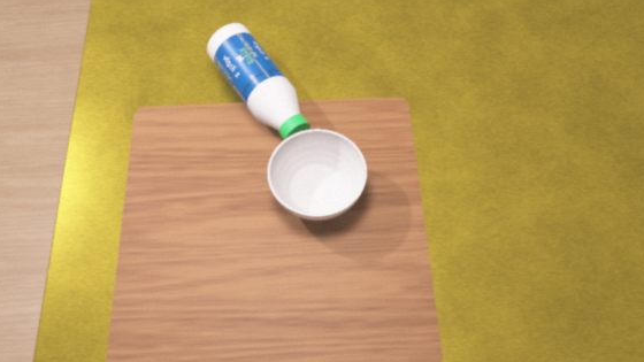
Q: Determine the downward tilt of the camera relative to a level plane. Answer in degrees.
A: 62
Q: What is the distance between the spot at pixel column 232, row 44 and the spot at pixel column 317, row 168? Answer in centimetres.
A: 16.0
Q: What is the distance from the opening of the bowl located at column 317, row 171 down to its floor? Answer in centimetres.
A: 3.6
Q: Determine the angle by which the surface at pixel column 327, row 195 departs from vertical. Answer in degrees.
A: 90
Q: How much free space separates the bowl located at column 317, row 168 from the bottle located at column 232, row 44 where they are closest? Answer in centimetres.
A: 0.7
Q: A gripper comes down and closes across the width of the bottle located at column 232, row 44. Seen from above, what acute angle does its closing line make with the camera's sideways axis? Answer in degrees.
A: 34
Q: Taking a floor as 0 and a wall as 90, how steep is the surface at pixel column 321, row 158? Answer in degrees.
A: 48
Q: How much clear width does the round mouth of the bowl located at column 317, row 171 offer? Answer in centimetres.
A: 9.1
